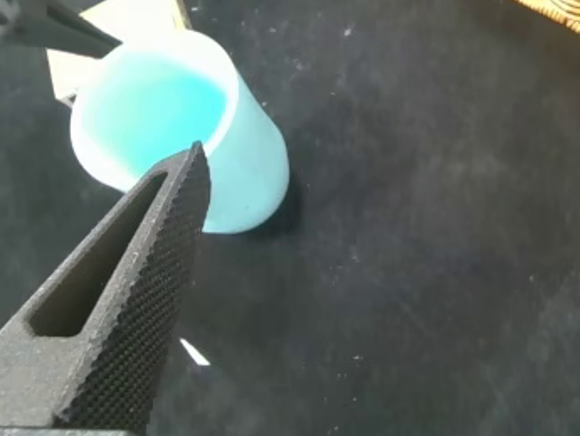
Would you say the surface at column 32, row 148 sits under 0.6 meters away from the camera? yep
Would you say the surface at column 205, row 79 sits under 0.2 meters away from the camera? nope
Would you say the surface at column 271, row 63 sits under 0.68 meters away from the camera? yep
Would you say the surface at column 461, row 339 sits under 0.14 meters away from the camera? nope
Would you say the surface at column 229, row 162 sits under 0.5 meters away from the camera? yep
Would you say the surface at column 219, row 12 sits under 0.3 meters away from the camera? nope
